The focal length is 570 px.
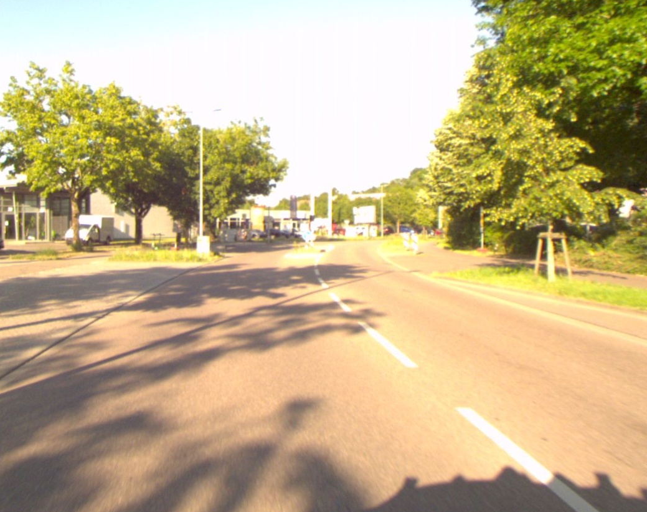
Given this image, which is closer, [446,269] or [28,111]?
[446,269]

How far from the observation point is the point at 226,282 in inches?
705

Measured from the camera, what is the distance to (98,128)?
28590mm

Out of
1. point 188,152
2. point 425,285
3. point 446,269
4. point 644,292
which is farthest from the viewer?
point 188,152

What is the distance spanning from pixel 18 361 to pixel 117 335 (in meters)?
2.11

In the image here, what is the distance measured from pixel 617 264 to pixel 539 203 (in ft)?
20.7

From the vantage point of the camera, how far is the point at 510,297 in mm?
15394

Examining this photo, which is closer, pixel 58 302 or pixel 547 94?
pixel 58 302

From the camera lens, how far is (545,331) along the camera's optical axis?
10.6 meters

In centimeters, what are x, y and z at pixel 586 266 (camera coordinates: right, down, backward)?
(914, 34, -2280)

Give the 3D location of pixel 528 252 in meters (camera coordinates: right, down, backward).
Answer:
(10.43, -0.23, -32.82)

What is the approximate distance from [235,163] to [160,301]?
154ft

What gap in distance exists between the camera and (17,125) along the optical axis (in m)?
30.9

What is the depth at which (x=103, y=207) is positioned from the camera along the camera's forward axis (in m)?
56.7

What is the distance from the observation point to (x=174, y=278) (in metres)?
19.2

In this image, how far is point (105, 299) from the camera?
13.1 meters

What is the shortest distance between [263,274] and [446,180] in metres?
15.3

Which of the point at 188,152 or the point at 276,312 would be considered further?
the point at 188,152

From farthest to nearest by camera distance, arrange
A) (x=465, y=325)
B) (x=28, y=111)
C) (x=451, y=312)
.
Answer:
(x=28, y=111) → (x=451, y=312) → (x=465, y=325)

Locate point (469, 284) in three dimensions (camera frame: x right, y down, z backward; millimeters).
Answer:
(4081, 807, -17924)

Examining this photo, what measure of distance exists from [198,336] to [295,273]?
12.4 meters

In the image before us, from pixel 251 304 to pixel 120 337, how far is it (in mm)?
4356

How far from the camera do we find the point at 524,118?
15.1m
